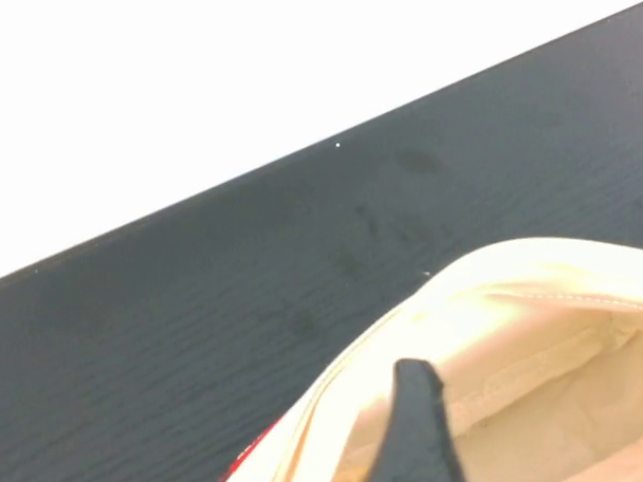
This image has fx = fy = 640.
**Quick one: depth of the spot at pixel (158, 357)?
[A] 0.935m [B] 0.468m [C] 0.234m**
[C] 0.234m

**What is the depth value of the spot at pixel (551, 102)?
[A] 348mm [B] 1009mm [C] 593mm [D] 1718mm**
[A] 348mm

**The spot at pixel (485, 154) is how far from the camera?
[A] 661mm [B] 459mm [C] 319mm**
[C] 319mm

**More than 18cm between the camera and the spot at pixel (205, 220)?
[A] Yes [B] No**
[A] Yes

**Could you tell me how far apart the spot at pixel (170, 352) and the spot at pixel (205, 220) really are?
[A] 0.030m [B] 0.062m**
[B] 0.062m

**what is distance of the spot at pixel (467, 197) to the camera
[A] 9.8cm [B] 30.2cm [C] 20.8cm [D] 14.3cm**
[B] 30.2cm

